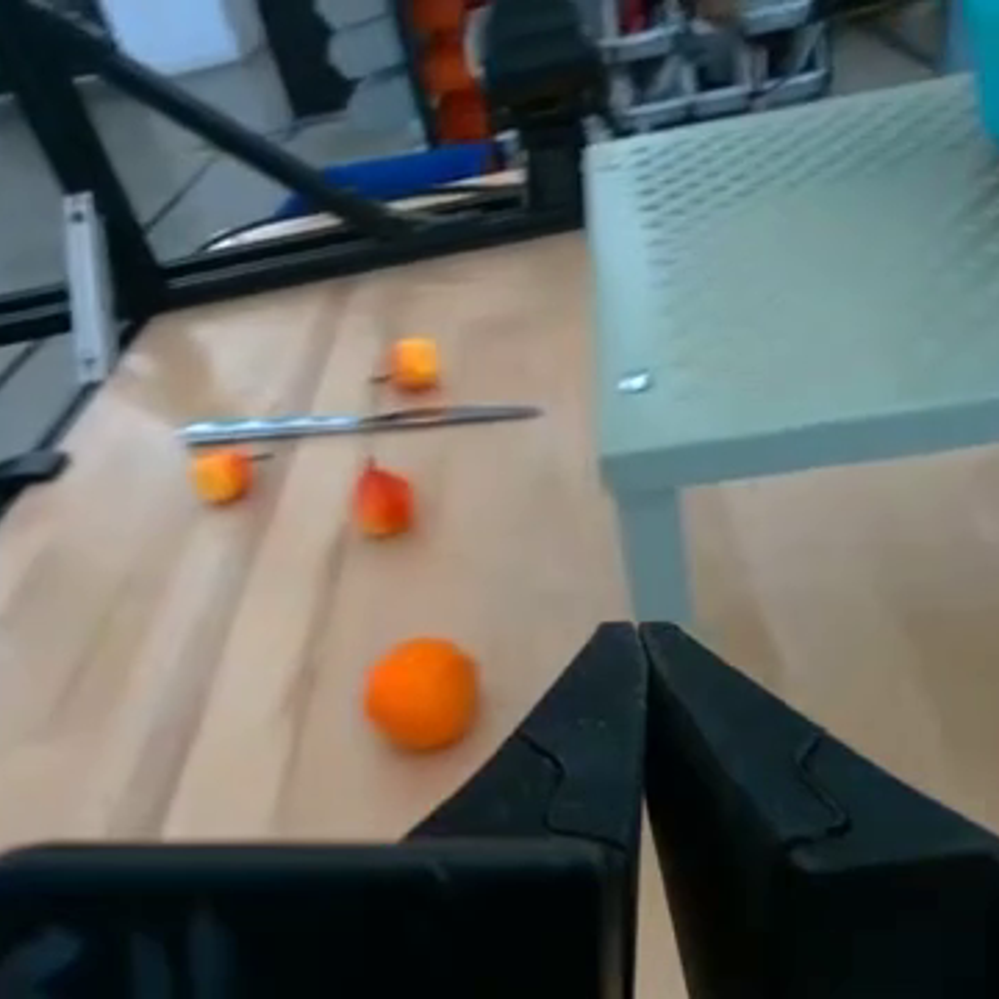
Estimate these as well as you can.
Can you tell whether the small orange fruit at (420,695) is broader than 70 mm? No
